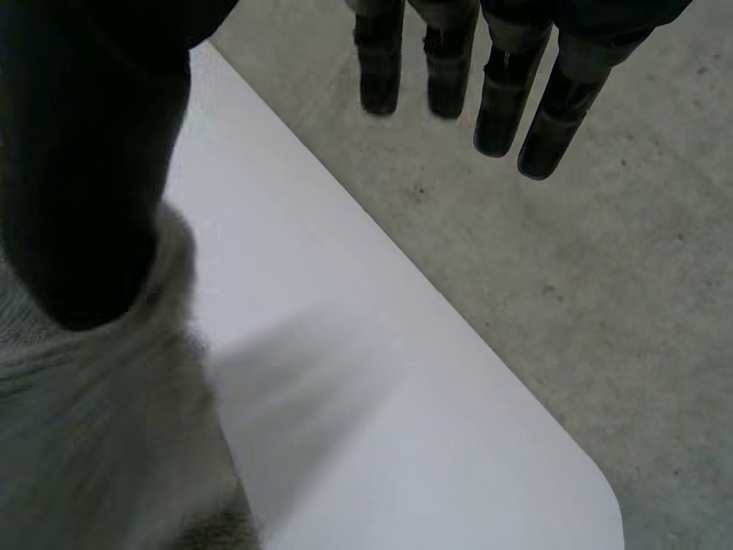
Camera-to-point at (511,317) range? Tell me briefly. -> The point at (511,317) sits 58.0 cm from the camera.
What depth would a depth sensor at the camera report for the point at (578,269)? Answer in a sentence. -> The point at (578,269) lies at roughly 53.5 cm from the camera.
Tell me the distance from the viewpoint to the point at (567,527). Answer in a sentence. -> From the viewpoint of this photo, the point at (567,527) is 42.5 cm away.
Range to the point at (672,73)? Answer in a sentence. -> By my estimate, the point at (672,73) is 46.4 cm from the camera.
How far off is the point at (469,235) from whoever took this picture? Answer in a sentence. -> The range from the camera to the point at (469,235) is 58.5 cm.
